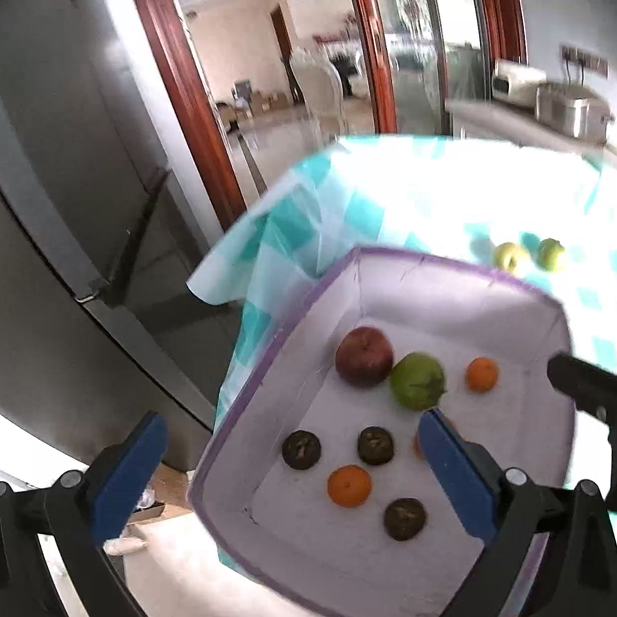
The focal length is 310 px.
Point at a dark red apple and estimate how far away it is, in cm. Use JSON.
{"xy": [364, 355], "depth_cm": 30.1}
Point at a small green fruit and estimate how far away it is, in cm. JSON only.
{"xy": [551, 254], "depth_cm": 35.9}
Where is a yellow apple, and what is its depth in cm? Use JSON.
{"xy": [508, 254], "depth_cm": 36.3}
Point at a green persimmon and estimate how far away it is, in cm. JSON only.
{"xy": [418, 381], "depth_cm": 27.2}
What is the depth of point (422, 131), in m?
1.199
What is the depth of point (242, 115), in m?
4.518
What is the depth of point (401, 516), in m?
0.221
